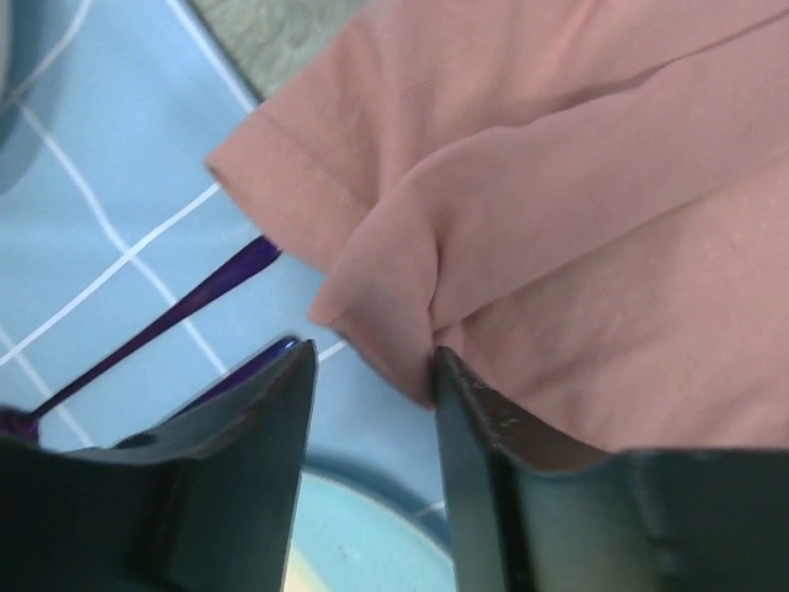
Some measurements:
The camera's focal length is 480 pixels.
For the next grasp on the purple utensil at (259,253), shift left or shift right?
left

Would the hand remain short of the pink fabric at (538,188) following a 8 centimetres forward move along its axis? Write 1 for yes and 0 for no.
0

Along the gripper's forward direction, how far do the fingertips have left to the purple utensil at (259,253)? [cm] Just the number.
5.8

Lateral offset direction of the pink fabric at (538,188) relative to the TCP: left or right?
right

